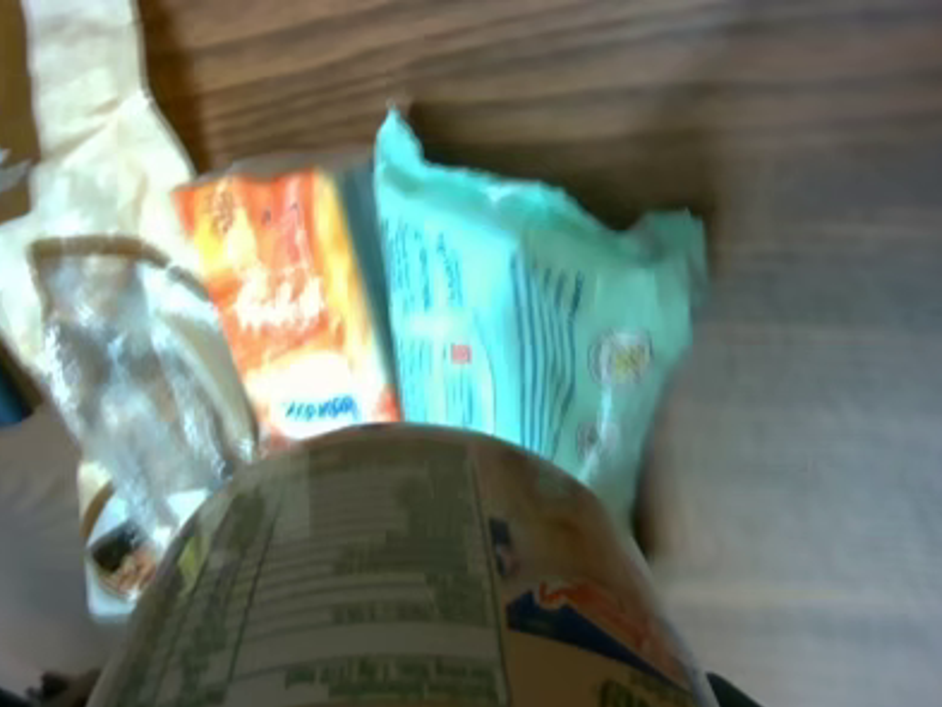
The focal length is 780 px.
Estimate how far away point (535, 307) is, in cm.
15.7
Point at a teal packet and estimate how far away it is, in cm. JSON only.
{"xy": [538, 300], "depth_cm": 15.6}
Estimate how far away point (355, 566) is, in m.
0.072
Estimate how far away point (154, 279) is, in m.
0.231
